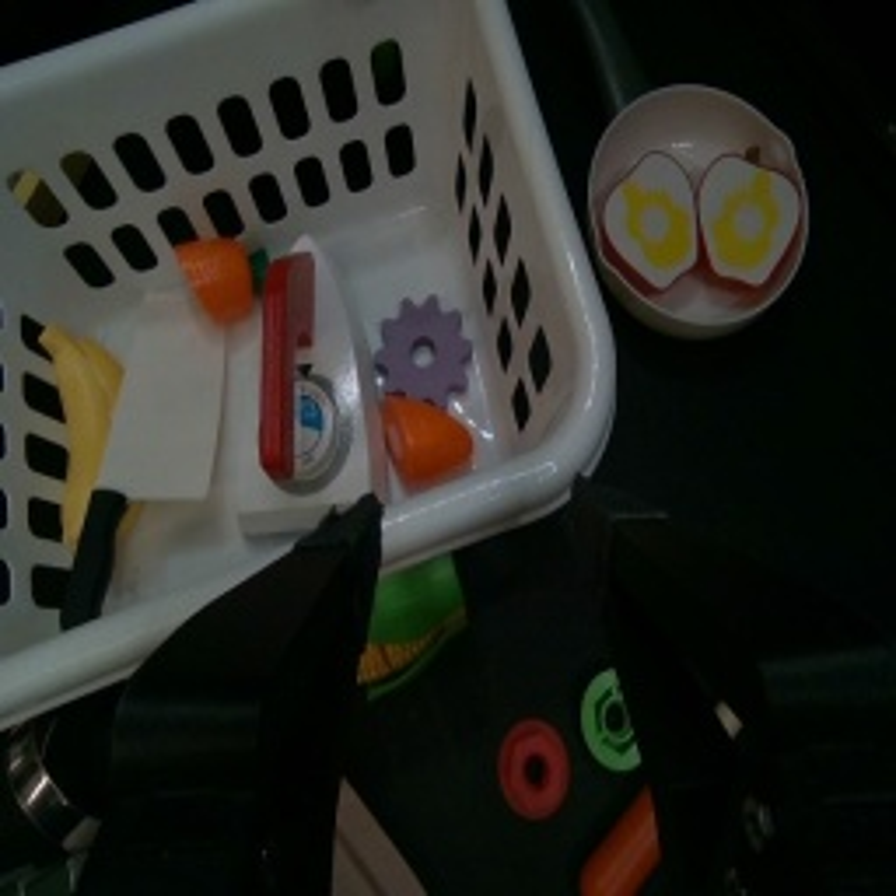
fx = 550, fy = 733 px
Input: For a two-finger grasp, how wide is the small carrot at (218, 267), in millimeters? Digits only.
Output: 32
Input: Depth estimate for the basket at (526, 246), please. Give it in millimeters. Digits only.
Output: 223
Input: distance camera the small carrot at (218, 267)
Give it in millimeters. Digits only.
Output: 294
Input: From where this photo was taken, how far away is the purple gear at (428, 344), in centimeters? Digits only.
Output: 30.7
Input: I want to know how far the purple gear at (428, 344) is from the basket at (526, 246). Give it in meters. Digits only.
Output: 0.096
